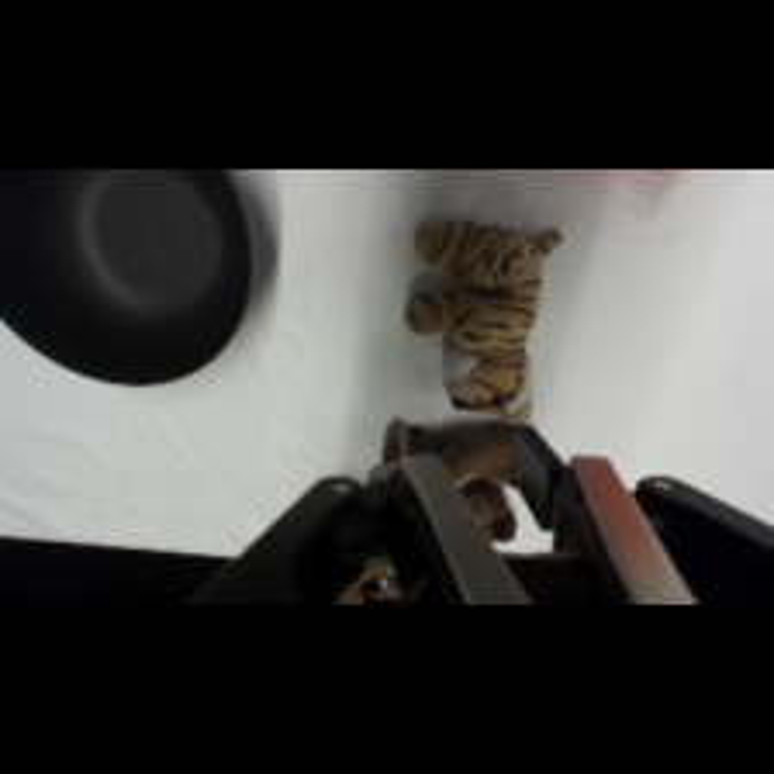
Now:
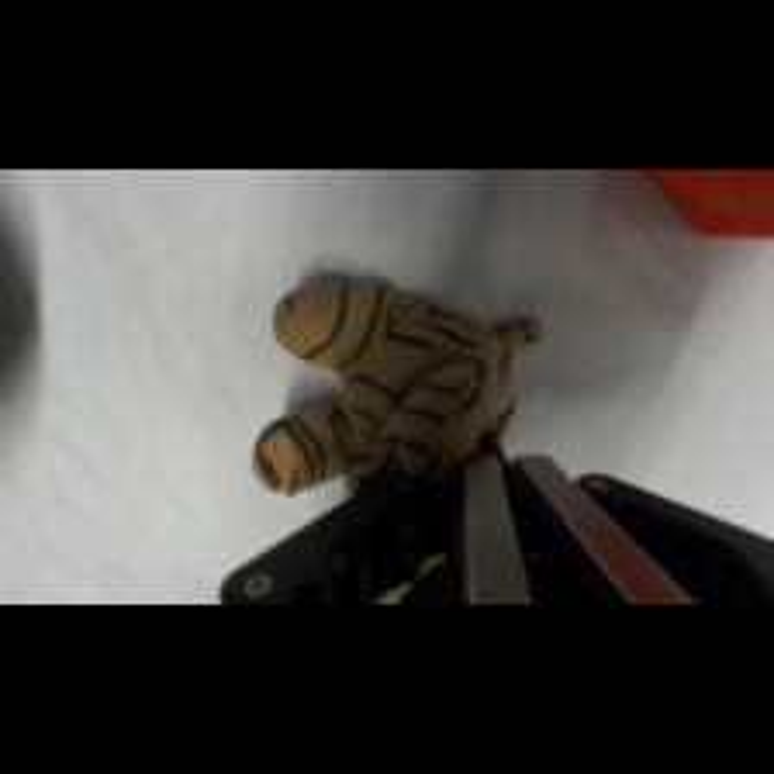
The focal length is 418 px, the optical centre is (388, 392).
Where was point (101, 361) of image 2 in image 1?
[311, 282]
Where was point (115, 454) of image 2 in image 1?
[316, 339]
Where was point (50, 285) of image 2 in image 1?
[286, 240]
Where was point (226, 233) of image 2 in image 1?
[383, 200]
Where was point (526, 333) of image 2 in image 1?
[556, 237]
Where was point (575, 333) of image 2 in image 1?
[578, 237]
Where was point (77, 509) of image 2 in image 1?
[292, 377]
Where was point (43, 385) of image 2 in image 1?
[278, 300]
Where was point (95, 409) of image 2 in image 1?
[306, 312]
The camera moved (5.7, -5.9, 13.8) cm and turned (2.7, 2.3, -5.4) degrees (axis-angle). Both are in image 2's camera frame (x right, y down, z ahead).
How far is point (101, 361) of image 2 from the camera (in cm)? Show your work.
Same point in image 1: (311, 282)
Lens distortion: small
Without the rotation = (311, 282) rotated by (-2.7, -2.3, 5.4) degrees = (304, 295)
Disparity in x = 304 - 101 = 203 px
Pixels from centre = 304 - 388 = -84 px
Depth = (focal length * move right - pixels from centre * move ahead) / disparity = (418 * 5.7 - (-84) * 13.8) / 203 = (2382.6 - (-1159.2)) / 203 = 3541.8 / 203 = 17.4 cm
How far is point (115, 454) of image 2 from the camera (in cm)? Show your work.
Same point in image 1: (316, 339)
Lens distortion: small
Without the rotation = (316, 339) rotated by (-2.7, -2.3, 5.4) degrees = (303, 351)
Disparity in x = 303 - 115 = 188 px
Pixels from centre = 303 - 388 = -85 px
Depth = (focal length * move right - pixels from centre * move ahead) / disparity = (418 * 5.7 - (-85) * 13.8) / 188 = (2382.6 - (-1173)) / 188 = 3555.6 / 188 = 18.9 cm
